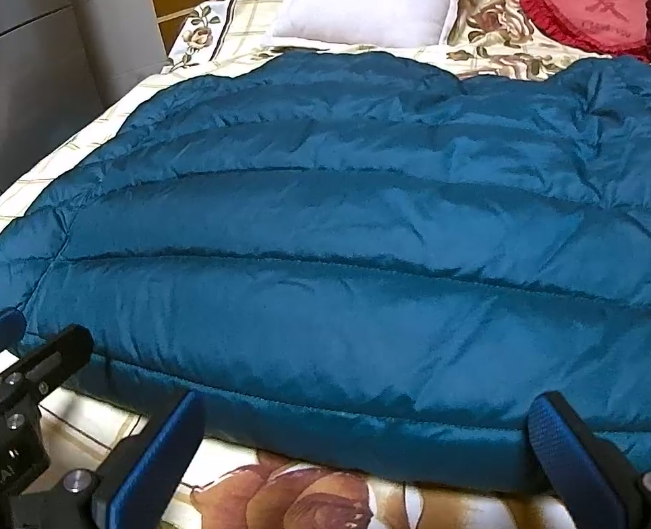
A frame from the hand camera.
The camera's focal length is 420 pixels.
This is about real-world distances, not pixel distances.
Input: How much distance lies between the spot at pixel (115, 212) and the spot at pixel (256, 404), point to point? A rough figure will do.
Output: It's about 16 centimeters.
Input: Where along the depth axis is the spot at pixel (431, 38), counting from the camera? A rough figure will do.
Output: Somewhere near 75 centimeters.
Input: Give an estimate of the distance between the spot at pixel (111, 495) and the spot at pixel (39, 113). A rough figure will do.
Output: About 148 centimeters.
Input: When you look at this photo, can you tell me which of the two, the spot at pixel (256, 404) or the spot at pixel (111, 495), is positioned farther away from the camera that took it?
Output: The spot at pixel (256, 404), it's more distant.
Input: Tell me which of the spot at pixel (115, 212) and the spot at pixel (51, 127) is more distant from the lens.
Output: The more distant is the spot at pixel (51, 127).
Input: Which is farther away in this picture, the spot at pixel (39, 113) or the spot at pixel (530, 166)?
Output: the spot at pixel (39, 113)
